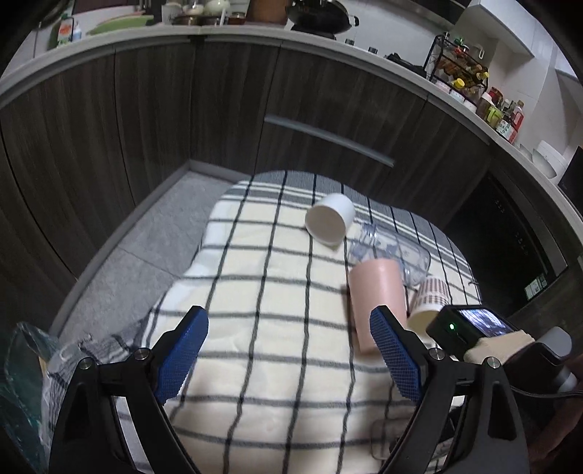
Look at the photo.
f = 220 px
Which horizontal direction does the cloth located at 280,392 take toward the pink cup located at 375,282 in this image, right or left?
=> right
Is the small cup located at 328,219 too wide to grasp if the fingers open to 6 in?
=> No
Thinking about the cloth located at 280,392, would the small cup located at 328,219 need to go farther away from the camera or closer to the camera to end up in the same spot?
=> closer
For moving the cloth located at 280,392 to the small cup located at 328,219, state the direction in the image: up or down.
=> up
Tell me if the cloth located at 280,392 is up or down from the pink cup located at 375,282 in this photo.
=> down
